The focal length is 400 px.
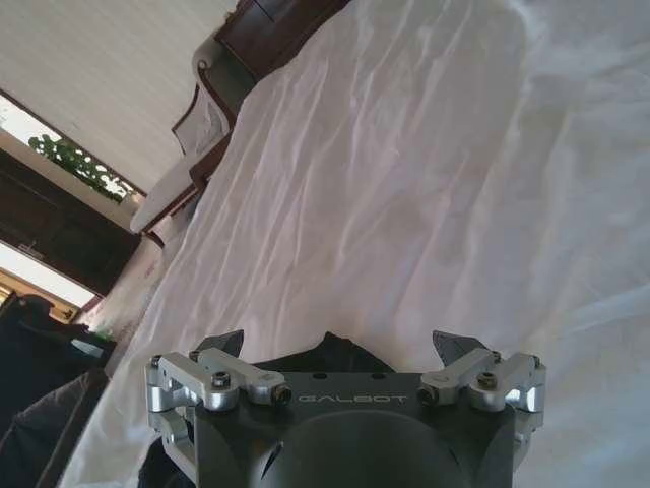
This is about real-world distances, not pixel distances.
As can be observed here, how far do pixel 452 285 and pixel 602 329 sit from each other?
0.115 m

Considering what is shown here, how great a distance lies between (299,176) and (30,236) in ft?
14.499

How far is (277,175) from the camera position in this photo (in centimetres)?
76.3

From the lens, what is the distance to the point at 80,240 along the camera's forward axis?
429.4cm

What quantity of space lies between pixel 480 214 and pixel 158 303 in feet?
2.085

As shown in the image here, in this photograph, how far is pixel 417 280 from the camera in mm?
359

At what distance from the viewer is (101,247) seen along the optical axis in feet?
14.444

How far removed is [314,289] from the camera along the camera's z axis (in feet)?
1.450

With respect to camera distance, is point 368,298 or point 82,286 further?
point 82,286

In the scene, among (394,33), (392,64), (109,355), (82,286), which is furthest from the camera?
(82,286)

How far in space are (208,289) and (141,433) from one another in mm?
243

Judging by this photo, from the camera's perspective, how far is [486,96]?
1.475ft

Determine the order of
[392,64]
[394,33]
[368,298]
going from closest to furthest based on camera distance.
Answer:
[368,298], [392,64], [394,33]

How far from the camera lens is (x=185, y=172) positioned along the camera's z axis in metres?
3.151

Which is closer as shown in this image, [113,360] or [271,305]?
[271,305]

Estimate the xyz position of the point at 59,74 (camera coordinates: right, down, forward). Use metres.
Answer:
(-2.237, -1.486, 3.369)

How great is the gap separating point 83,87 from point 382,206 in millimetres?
3898

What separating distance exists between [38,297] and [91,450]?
9.732ft

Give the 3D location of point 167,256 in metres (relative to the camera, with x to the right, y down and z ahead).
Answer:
(-1.321, 0.080, 3.421)

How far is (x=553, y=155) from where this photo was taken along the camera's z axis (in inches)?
13.29

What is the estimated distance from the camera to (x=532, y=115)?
38.3 centimetres

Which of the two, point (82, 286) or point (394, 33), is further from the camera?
point (82, 286)

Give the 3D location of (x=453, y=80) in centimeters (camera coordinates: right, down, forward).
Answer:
(17.4, -21.7, 51.2)
